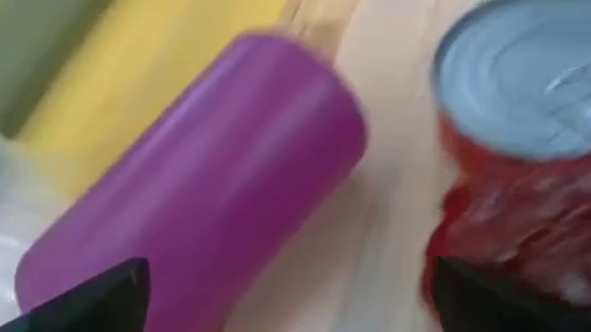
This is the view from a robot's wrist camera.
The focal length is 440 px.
Q: In this image, is pixel x=162, y=253 over 0.2 m away from the camera?
A: no
Q: In this image, is pixel x=368, y=238 over 0.09 m away from the camera?
A: yes
Q: In this image, is pixel x=427, y=206 over 0.32 m away from the camera?
A: no
Q: In this image, is pixel x=288, y=187 over 0.3 m away from the camera?
A: no
Q: In this image, is pixel x=463, y=212 over 0.09 m away from the camera?
A: yes
Q: In this image, is pixel x=440, y=4 over 0.4 m away from the camera?
A: no
Q: Camera-to-pixel x=283, y=309 range? Give it in m. Digits only.
A: 0.181
